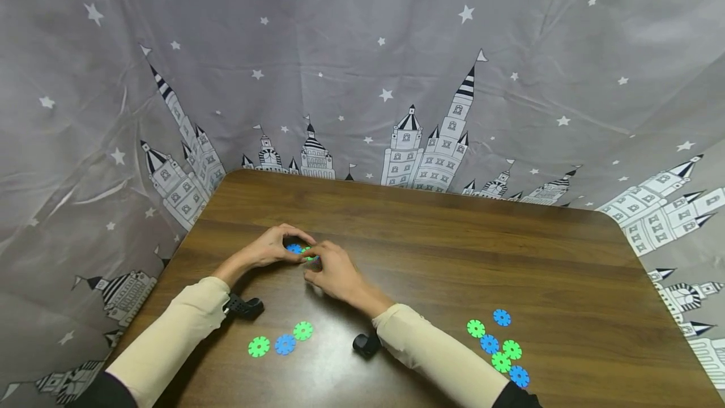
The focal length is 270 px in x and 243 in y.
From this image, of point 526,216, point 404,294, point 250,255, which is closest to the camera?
point 250,255

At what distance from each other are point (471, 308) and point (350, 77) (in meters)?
0.528

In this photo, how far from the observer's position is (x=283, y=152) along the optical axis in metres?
0.655

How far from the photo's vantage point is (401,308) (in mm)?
383

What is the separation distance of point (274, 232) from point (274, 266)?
0.280ft

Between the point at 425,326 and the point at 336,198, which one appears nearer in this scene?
the point at 425,326

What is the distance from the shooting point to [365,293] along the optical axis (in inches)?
15.89

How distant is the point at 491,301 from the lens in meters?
0.530

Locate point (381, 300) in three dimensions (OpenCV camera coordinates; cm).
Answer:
(1.0, 15.8, 40.1)

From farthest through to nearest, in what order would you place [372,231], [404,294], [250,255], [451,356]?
[372,231], [404,294], [250,255], [451,356]

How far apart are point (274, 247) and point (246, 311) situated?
118mm

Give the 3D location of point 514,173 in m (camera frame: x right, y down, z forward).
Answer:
(0.321, -0.077, 0.625)

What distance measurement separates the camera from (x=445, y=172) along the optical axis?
691mm

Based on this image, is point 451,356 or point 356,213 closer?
point 451,356

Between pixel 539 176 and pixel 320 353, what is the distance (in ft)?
1.944

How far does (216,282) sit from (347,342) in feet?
0.770

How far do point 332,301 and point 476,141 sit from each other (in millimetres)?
464

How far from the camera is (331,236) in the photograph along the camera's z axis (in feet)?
1.931

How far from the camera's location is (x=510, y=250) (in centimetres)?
61.1

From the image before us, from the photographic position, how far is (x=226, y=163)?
2.153 feet

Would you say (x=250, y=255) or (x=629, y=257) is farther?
(x=629, y=257)

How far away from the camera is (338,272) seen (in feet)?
1.389

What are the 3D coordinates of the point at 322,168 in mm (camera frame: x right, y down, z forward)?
(-127, -97, 675)
